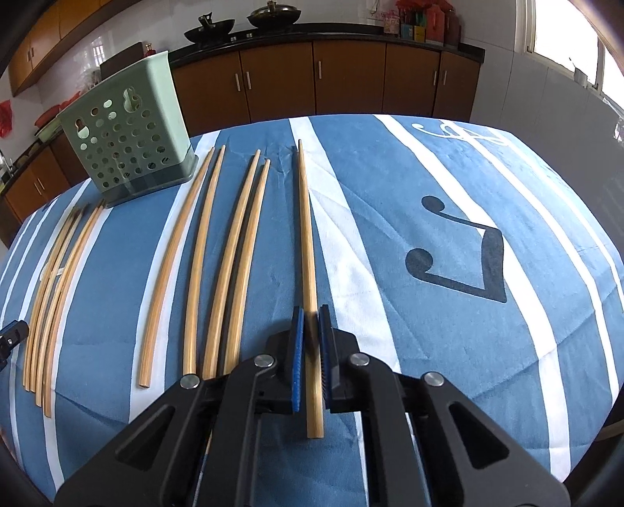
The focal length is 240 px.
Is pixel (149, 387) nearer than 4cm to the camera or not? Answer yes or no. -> no
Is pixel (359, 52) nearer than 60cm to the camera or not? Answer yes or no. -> no
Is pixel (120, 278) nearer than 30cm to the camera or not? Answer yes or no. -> yes
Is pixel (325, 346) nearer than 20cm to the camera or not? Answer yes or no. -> yes
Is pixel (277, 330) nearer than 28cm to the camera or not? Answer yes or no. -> yes
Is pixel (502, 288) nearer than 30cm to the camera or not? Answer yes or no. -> yes
